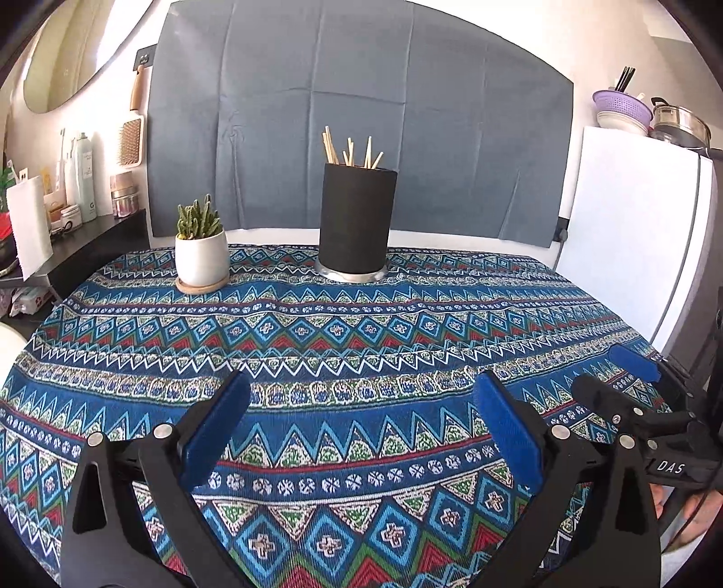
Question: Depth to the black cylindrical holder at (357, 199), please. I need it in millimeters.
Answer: 355

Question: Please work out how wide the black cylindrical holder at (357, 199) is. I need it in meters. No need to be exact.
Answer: 0.10

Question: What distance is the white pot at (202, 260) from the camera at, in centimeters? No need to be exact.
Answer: 31

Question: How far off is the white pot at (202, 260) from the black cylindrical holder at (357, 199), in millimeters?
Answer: 217

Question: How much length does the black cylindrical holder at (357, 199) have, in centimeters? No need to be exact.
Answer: 16

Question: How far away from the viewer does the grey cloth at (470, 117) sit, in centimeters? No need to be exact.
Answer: 54

